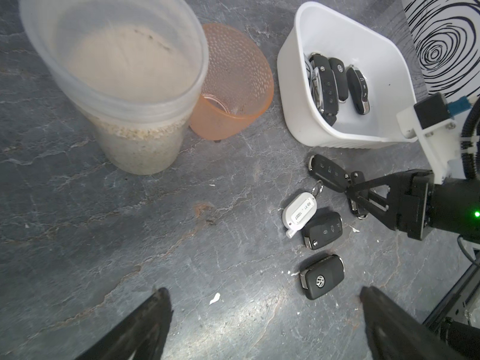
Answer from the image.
Measured left/right from the fingertips, the orange cup sits 3 cm to the left.
The black badge key at column 322, row 275 has a depth from the camera of 24 cm.
With respect to the fingers, the black badge key at column 322, row 275 is located on the right.
Measured from the fingertips in the gripper frame, the white storage box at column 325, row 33 lies 9 cm to the right, 14 cm up and 29 cm forward.
The up/down offset of the orange cup from the tool axis, in the gripper's own frame, is 7 cm up.
Along the gripper's pointing direction, the orange cup lies ahead of the fingertips by 17 cm.
